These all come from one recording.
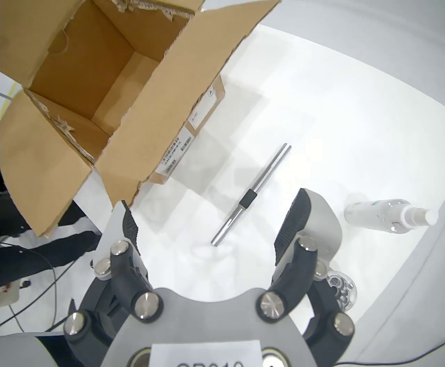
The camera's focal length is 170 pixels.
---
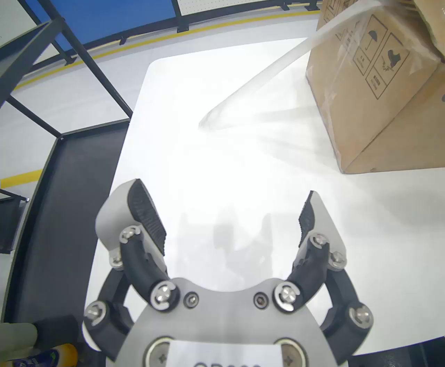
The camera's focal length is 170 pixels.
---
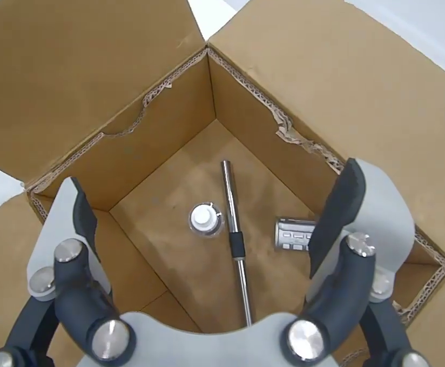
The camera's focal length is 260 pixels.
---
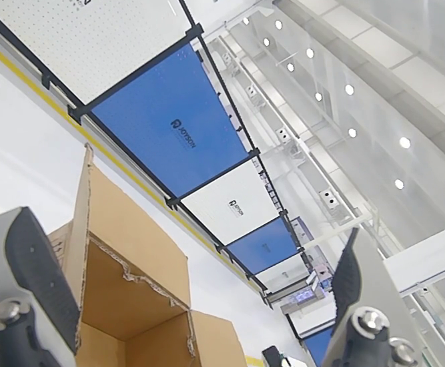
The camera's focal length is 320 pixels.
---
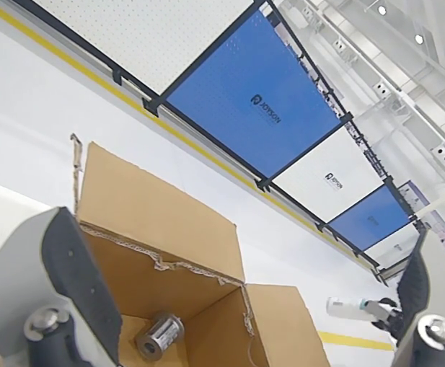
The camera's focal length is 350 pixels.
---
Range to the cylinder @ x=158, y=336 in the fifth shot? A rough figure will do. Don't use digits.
Fifty-one centimetres.

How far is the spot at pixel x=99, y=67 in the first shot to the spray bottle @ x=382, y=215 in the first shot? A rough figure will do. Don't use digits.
Sixty centimetres.

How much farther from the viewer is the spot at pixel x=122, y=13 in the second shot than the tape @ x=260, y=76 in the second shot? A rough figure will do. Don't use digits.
One hundred thirty-four centimetres.

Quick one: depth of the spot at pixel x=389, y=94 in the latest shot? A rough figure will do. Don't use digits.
Eight hundred twenty-four centimetres.

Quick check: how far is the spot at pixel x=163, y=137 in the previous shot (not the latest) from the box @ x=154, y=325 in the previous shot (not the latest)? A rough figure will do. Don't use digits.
Two hundred forty-four centimetres.

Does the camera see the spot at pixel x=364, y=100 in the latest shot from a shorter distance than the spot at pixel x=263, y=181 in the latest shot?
No.

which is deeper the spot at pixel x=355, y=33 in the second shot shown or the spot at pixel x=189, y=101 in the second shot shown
The spot at pixel x=189, y=101 in the second shot shown.

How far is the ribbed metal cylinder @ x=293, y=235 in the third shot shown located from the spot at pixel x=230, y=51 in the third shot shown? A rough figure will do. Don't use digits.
Twenty-three centimetres.

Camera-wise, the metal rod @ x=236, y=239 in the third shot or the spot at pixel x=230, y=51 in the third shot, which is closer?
The spot at pixel x=230, y=51 in the third shot.

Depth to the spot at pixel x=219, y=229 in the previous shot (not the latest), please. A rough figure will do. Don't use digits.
Four hundred eighteen centimetres.

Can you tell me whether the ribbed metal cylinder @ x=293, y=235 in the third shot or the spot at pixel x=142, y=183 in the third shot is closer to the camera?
The ribbed metal cylinder @ x=293, y=235 in the third shot.

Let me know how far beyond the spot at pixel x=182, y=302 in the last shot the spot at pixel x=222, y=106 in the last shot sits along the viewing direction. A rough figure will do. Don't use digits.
Two hundred twenty-six centimetres.

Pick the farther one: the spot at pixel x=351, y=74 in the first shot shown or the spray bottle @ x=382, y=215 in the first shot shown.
The spot at pixel x=351, y=74 in the first shot shown.

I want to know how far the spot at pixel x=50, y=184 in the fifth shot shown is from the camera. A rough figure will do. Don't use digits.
One hundred forty-four centimetres.

